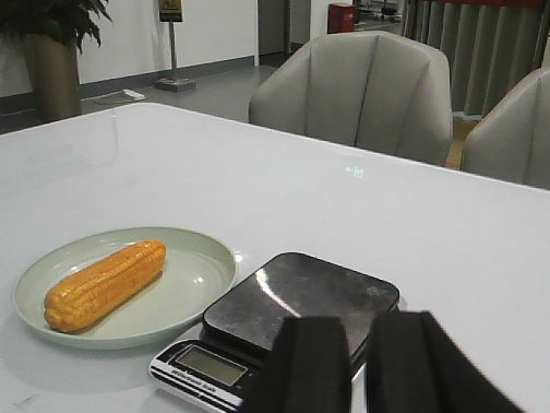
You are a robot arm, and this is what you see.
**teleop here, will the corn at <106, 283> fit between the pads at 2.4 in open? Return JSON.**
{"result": true}

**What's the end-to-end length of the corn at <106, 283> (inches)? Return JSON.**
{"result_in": 4.9}

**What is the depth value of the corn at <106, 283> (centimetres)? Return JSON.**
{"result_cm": 48.2}

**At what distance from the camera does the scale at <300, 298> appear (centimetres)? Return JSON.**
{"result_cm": 48.2}

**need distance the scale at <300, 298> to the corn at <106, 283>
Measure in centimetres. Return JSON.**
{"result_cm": 17.3}

